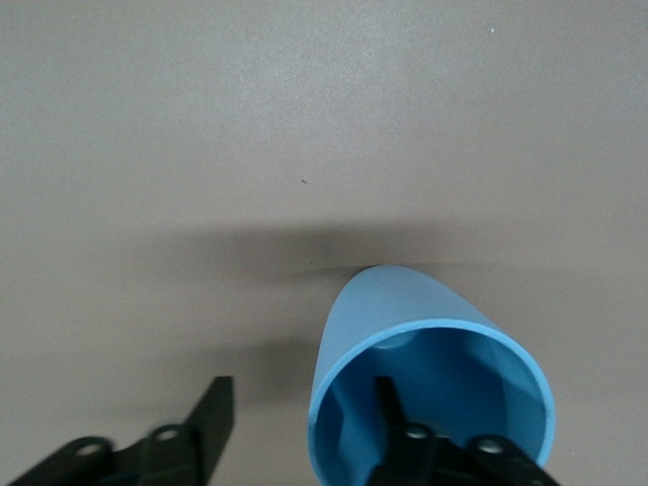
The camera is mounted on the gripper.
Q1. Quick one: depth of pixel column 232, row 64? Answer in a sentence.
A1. I'd say 19 centimetres.

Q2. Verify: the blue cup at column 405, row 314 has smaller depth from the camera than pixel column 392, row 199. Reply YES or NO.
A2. YES

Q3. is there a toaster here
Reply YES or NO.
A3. NO

